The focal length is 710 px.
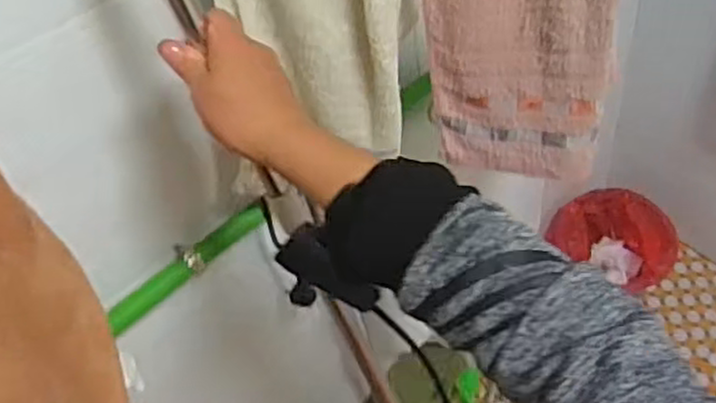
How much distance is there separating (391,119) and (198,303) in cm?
44.8

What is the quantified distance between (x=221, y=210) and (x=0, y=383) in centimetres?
36.4

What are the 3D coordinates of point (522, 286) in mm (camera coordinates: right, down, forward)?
(90, 46, 383)

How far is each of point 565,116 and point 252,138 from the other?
30.4 centimetres

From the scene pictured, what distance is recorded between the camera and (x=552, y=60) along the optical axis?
0.58 meters

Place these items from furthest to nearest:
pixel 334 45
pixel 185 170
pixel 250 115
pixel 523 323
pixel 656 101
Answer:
pixel 656 101 > pixel 185 170 > pixel 334 45 > pixel 250 115 > pixel 523 323

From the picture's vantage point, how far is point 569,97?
2.004 ft

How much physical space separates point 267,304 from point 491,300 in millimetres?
654

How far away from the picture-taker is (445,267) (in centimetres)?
40.4

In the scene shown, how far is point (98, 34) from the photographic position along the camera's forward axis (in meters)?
0.64

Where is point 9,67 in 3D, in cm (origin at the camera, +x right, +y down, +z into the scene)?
(-27.6, -11.3, 64.2)

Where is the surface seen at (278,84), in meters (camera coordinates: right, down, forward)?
(-0.050, -0.079, 0.489)

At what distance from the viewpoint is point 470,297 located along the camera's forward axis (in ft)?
1.31

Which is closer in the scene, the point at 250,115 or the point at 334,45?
the point at 250,115

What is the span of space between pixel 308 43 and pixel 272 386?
642mm

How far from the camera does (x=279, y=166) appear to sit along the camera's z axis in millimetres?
464

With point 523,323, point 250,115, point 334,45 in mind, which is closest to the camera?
point 523,323

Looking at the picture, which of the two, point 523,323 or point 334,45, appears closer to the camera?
point 523,323

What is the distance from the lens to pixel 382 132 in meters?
0.68

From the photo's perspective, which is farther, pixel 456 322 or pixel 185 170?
pixel 185 170

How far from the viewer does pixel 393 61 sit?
60.8cm

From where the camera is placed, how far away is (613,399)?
0.32 metres

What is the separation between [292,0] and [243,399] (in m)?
0.71
